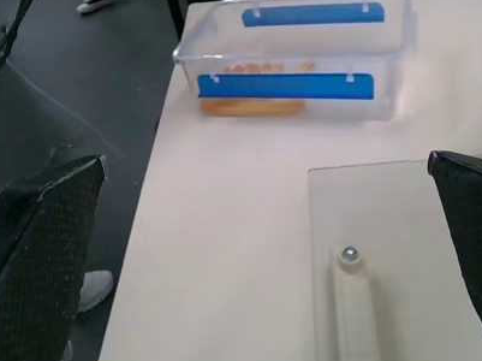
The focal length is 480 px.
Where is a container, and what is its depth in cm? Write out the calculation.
Pixel: (257, 69)
Edges: (174, 54), (405, 54)
Size in pixels = 405 − 174 = 231 px
Physical size ≈ 19.7 cm
Depth = focal length × physical size / size in pixels = 480 × 19.7 / 231 = 40.9 cm
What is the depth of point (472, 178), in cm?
8.6
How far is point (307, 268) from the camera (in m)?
0.282
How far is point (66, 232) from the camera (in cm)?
8.0
